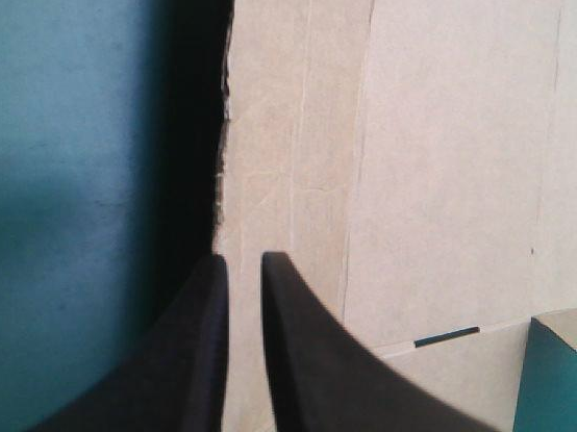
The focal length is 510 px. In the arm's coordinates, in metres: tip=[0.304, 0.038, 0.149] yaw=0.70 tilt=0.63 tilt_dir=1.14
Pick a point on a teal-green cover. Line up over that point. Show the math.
Teal-green cover: at (548, 385)
Where the gripper would land: (127, 230)
Offset right in the picture ≈ 0.259 m
Offset up in the picture ≈ -0.136 m
Picture right, in the arm's axes = (cos(yaw), sin(yaw)) = (cos(0.70), sin(0.70)) = (0.765, 0.644)
Picture up, in the arm's axes = (-sin(yaw), cos(yaw)) = (-0.644, 0.765)
Move = offset right × picture right + offset up × picture up = 0.259 × (0.765, 0.644) + (-0.136) × (-0.644, 0.765) = (0.286, 0.063) m
Target = tip + move = (0.304, 0.038) + (0.286, 0.063) = (0.590, 0.101) m
Distance to move = √(0.286² + 0.063²) = 0.293 m
Lined up before moving (within 0.02 m)? 0.293 ≥ 0.02, so no
